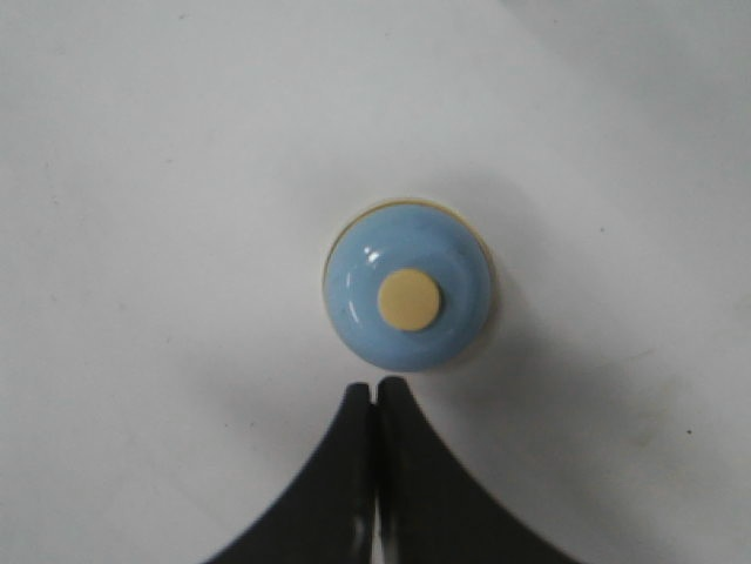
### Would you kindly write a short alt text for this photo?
A shiny blue dome-like object with a tan centre on a pale surface, with dark gripper fingers just below it.

### For a 10 cm opening, is the object at column 408, row 287 narrow enough?
yes

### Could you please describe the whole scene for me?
A round, glossy light blue object with a flat tan circle on top sits on a whitish surface with a few small dark specks and marks. Dark gripper fingers reach in from the bottom edge, with their tips close to the object. Soft shadows fall across the surface around it.

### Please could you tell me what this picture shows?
The picture shows dark gripper fingers near a round, glossy blue object with a tan circular top, resting on a whitish surface.

